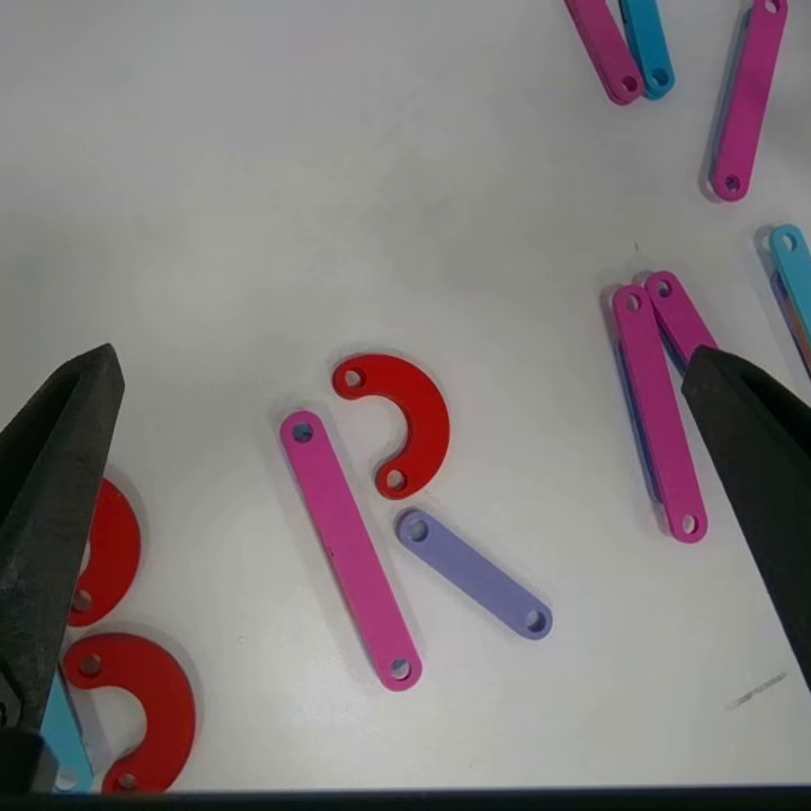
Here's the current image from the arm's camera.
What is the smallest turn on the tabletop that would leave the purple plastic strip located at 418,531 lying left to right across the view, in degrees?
around 36 degrees
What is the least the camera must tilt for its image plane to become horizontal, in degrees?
around 17 degrees
